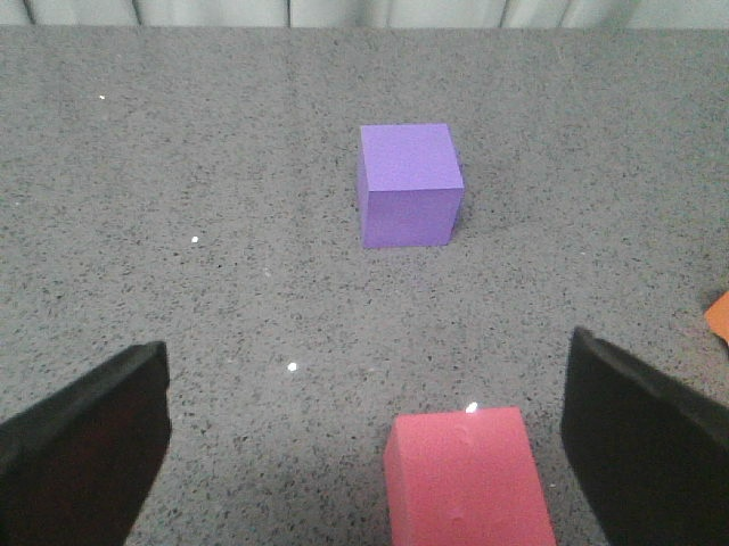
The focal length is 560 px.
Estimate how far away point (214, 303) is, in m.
0.359
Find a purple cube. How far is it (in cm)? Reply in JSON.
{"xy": [409, 185], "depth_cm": 34.7}
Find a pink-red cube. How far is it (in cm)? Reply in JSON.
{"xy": [467, 479], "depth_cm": 24.5}
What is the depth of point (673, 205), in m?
0.432
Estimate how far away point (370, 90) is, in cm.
49.8
